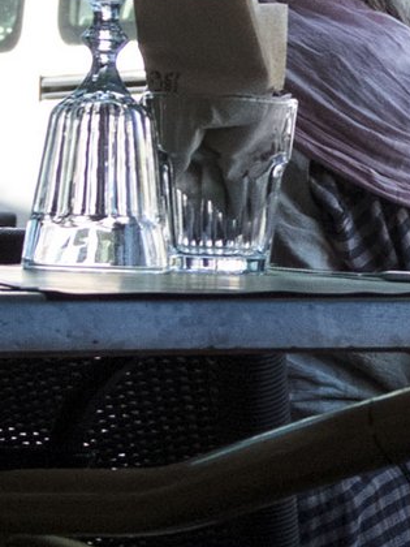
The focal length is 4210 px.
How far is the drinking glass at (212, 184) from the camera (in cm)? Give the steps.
Edges: (223, 99), (223, 274)
Real size ≈ 15.3 cm
Size in the image = 274 − 99 = 175 px
Distance = focal length × real size ÷ size in the image = 4210 × 15.3 ÷ 175 = 368.1 cm
